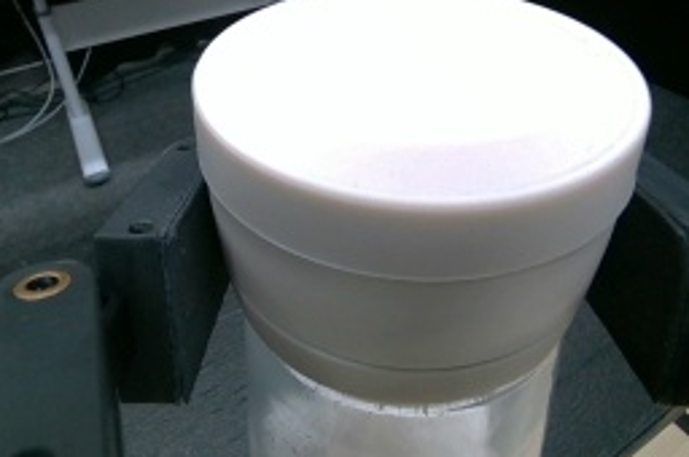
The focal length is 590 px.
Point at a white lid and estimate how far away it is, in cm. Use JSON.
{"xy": [421, 211], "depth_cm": 5.8}
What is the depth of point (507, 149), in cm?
6.4
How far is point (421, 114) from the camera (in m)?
0.069
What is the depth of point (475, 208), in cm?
5.8
